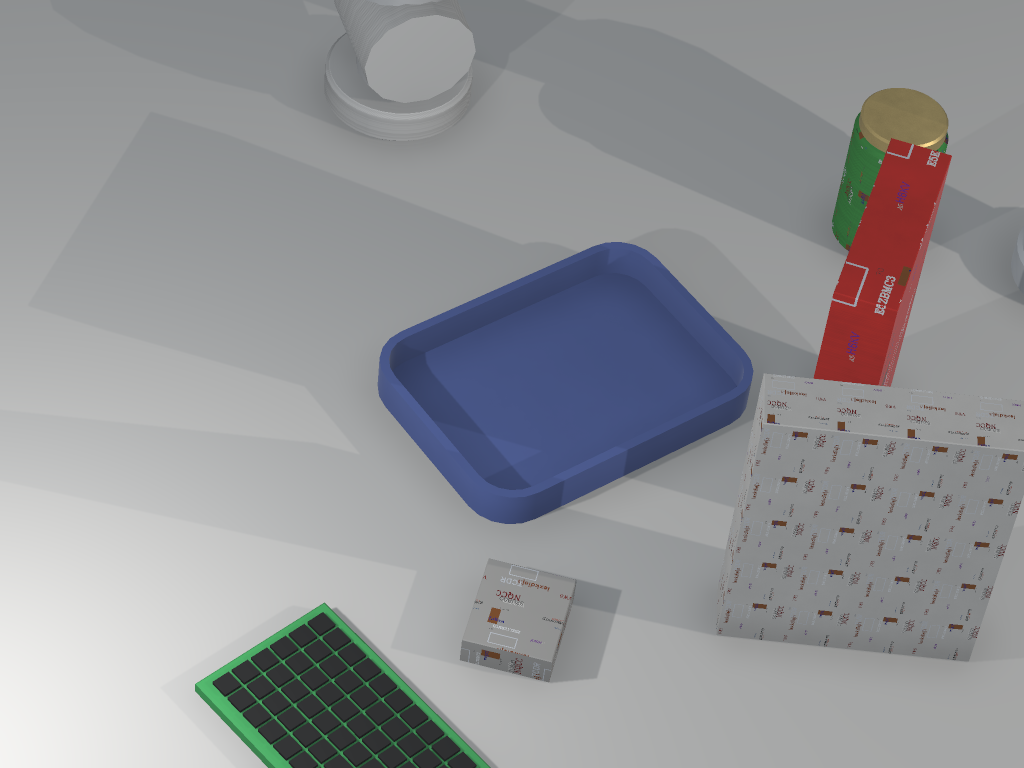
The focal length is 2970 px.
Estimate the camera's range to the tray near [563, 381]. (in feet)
8.4
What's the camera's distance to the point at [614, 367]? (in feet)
8.5
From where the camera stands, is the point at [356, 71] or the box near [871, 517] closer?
box near [871, 517]
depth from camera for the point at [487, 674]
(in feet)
7.8
